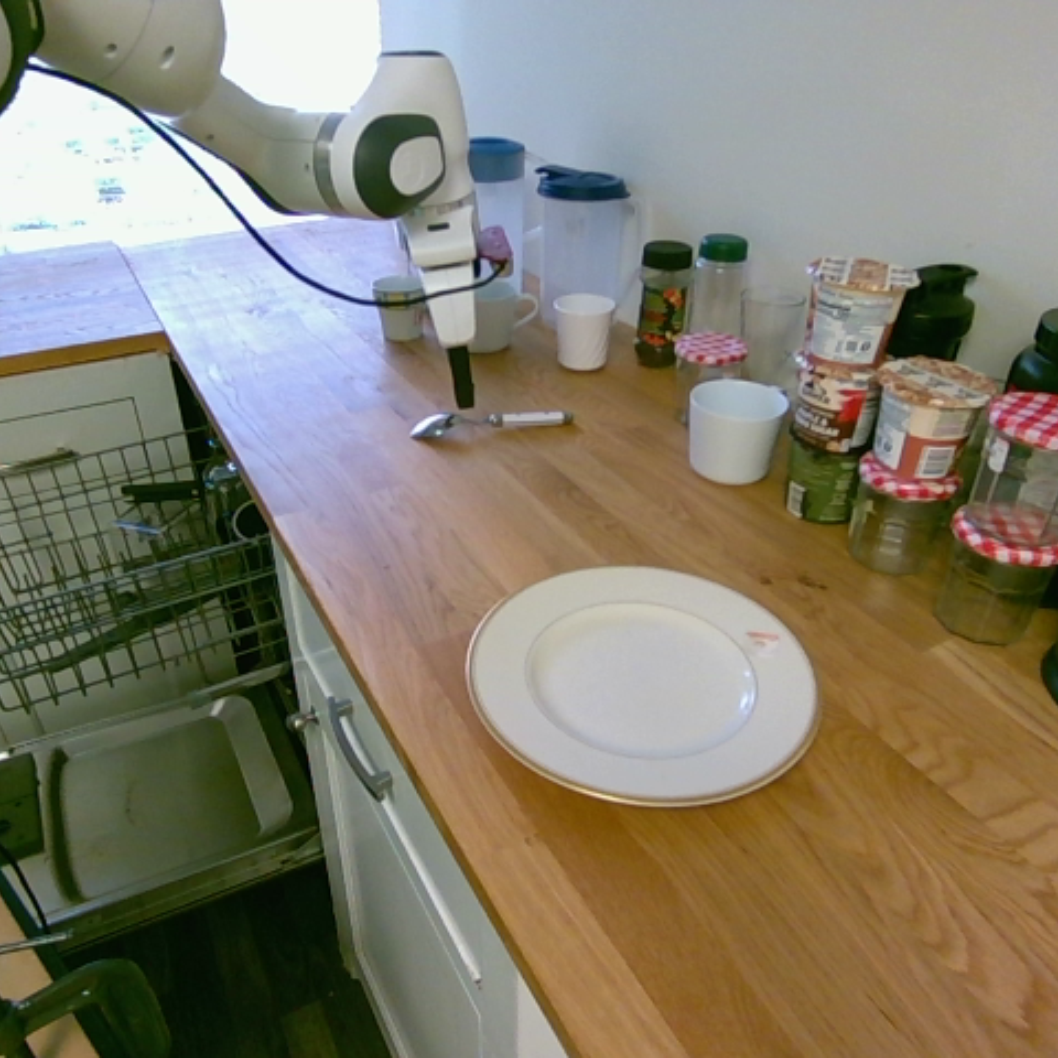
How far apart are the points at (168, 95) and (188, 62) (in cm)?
2.8
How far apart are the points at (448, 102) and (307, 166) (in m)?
0.14
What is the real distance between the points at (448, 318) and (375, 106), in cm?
19.4
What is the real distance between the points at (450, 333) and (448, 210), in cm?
11.8
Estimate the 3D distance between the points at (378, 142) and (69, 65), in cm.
25.1
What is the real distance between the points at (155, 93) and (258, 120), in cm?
20.0
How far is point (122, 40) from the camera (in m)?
0.53
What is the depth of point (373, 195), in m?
0.74
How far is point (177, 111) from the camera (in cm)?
59.9
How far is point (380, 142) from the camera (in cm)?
72.0
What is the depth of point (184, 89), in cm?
57.6
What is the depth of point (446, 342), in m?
0.85
